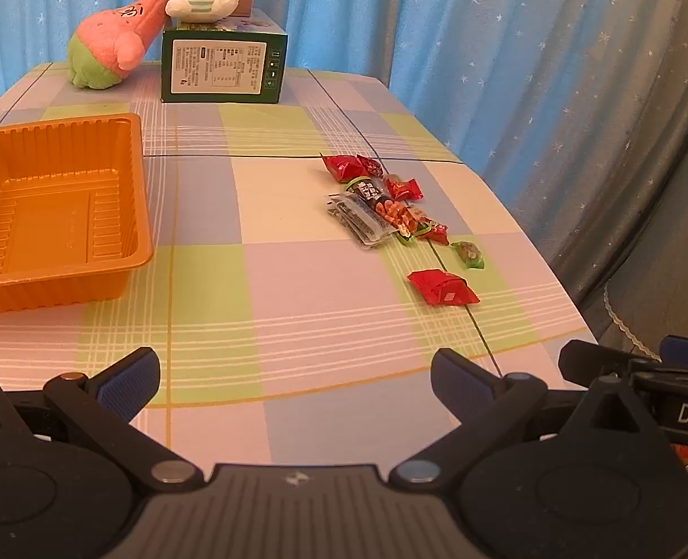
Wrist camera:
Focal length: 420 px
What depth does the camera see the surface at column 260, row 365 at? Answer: 32.6 centimeters
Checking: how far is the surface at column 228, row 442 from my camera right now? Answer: 27.4 centimeters
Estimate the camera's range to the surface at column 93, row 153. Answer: 42.6 centimeters
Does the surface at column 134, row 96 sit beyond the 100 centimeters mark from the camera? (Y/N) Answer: N
